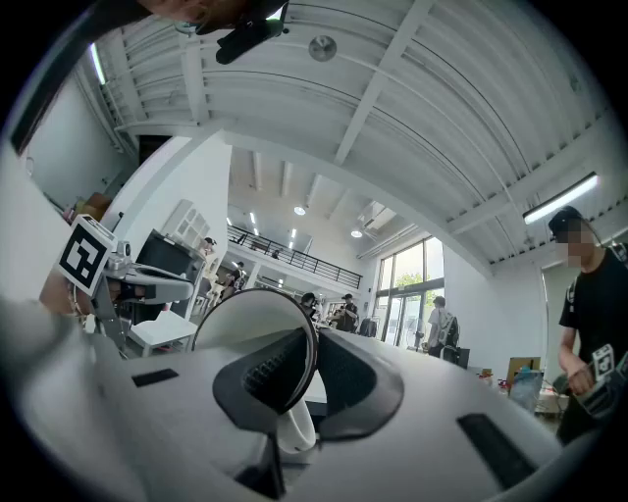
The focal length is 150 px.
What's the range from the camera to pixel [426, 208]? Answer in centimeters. 168.4 cm
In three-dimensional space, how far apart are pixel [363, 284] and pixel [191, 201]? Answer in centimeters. 751.4 cm
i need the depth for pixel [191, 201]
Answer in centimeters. 214.7 cm
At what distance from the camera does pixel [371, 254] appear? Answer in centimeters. 730.4 cm
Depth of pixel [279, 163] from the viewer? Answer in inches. 224.3 in
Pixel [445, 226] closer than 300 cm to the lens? Yes
